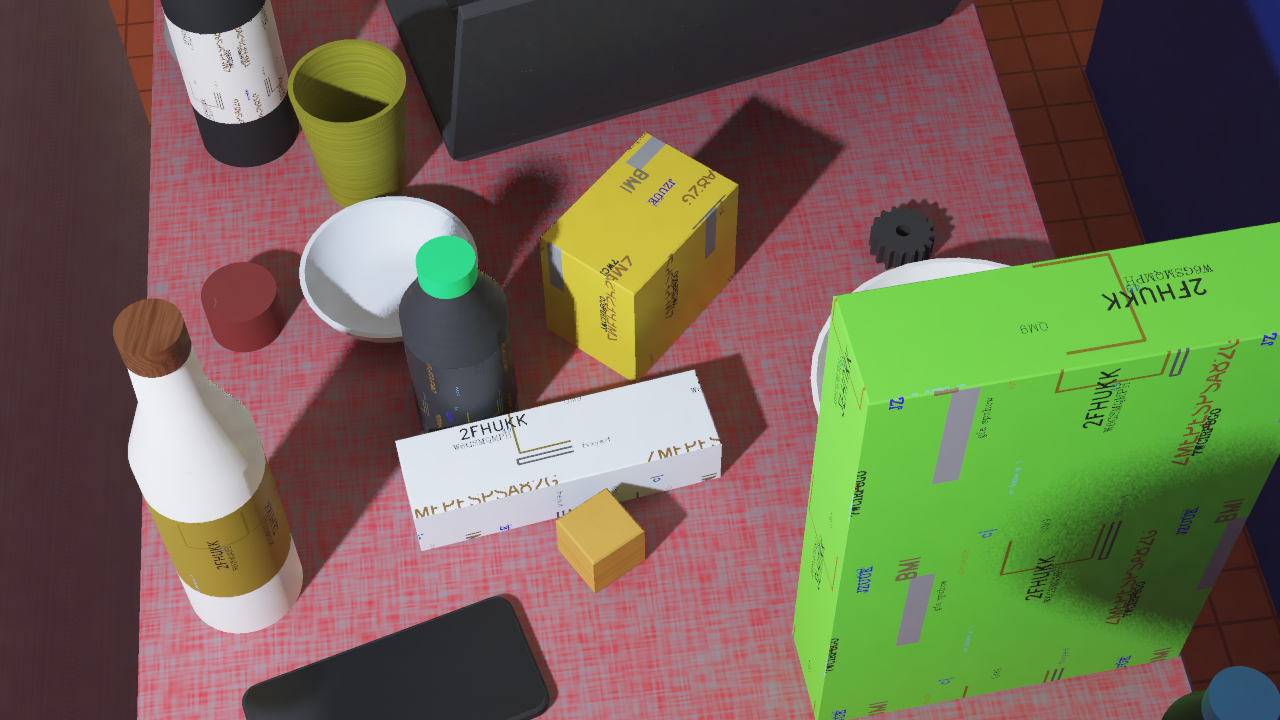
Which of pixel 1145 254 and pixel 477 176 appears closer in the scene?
pixel 1145 254

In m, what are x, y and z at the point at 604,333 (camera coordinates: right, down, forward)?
(-0.020, -0.015, 1.056)

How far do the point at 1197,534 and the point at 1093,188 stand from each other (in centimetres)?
122.3

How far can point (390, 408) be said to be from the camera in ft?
3.503

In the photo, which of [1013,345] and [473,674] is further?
[473,674]

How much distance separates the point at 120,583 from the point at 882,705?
0.882 metres

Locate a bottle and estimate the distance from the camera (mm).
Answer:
(205, 478), 872 mm

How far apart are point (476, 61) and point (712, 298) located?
0.648 feet

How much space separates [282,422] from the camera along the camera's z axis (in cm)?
106.3

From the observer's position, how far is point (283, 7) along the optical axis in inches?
49.06

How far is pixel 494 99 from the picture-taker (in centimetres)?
108.6

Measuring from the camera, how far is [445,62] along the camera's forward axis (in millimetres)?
1200

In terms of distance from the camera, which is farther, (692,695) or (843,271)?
(843,271)

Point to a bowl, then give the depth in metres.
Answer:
[371, 262], 1.121 metres

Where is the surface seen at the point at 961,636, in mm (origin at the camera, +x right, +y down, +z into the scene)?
(152, 131, 902)

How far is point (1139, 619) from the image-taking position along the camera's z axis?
927 mm

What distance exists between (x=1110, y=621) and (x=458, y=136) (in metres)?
0.468

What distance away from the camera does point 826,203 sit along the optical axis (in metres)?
1.148

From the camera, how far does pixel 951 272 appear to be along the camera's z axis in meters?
1.070
